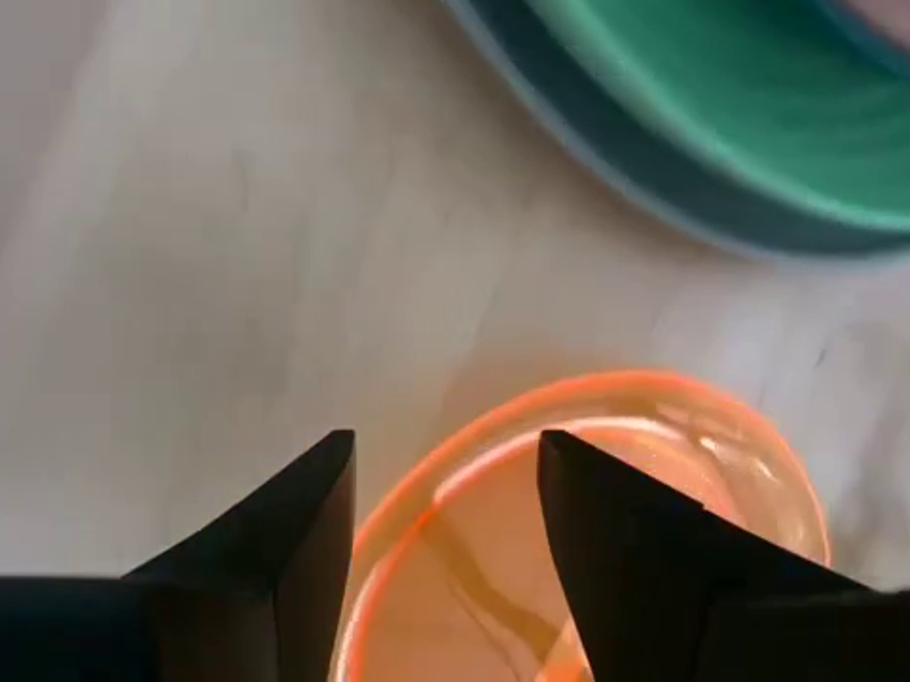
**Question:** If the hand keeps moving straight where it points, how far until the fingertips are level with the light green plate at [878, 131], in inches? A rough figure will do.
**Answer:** About 3in.

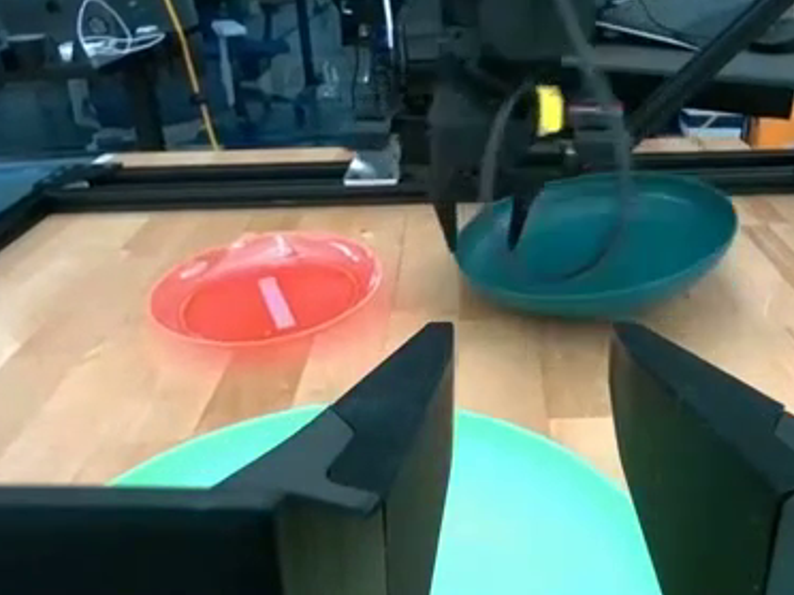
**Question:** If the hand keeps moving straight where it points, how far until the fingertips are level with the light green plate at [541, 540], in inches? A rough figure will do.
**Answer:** About 5in.

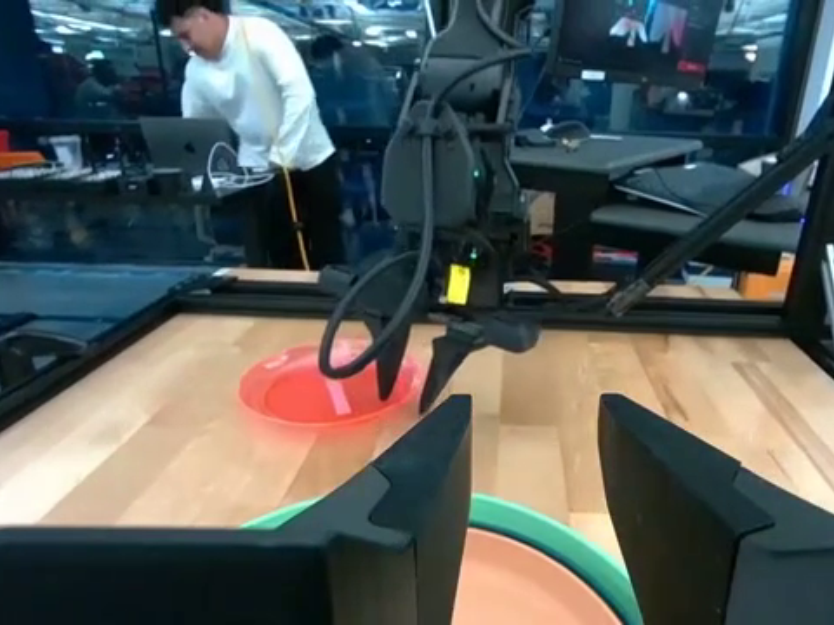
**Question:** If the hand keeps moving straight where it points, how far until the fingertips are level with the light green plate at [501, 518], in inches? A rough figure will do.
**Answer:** About 5in.

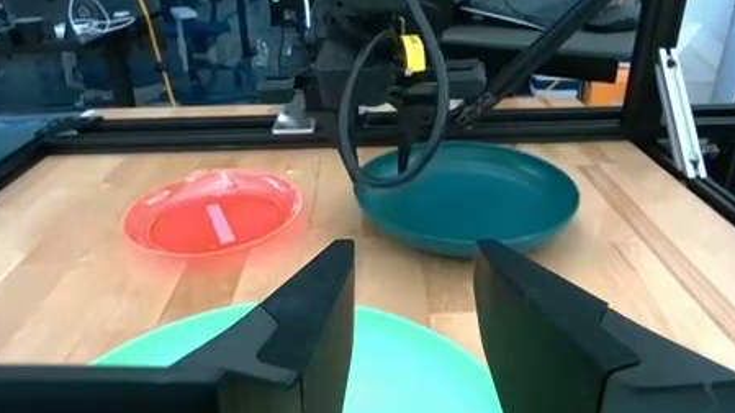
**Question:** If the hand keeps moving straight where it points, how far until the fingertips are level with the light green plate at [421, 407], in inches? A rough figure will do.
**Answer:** About 5in.

